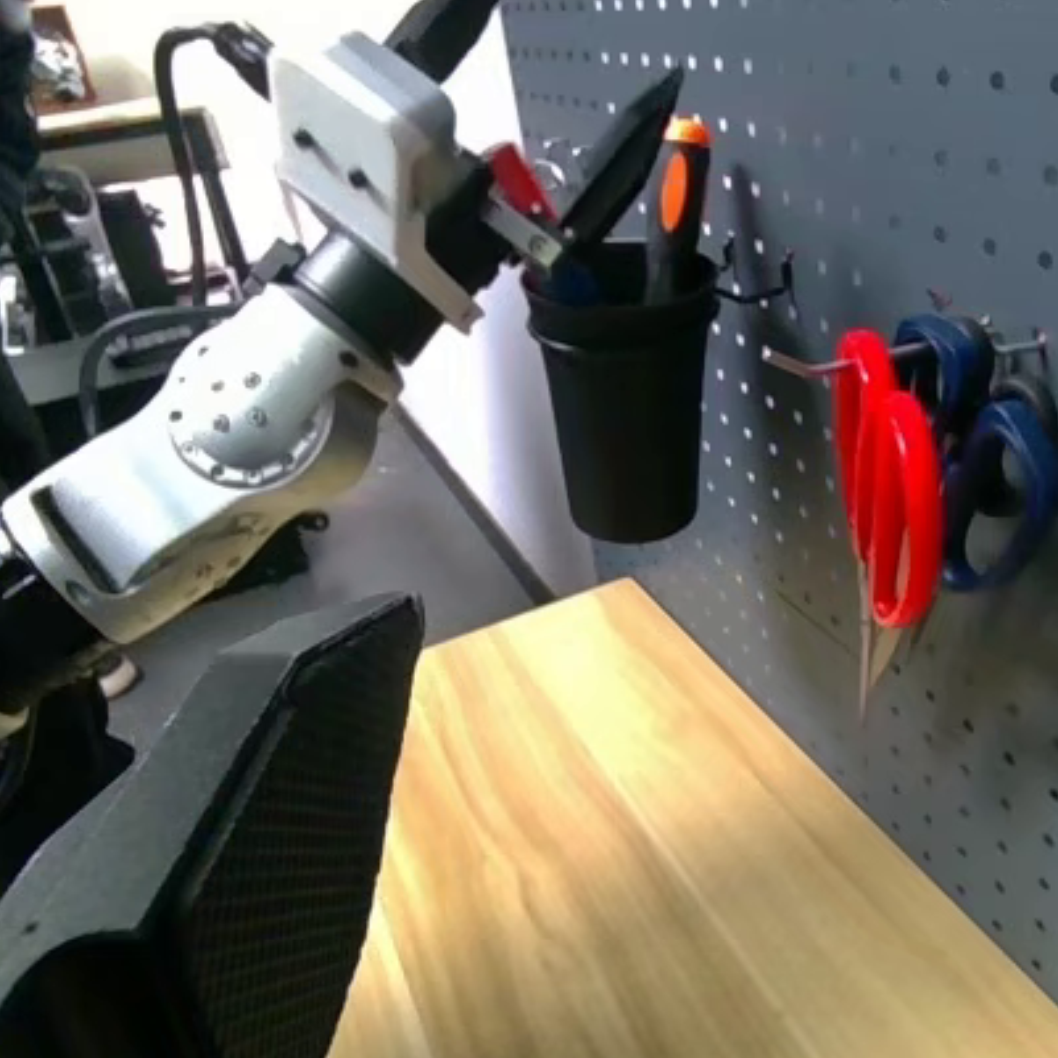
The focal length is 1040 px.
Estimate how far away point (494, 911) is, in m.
0.528
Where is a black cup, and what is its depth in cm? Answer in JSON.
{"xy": [626, 360], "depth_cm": 41.7}
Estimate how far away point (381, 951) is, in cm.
51.6
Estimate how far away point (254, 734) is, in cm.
6.9
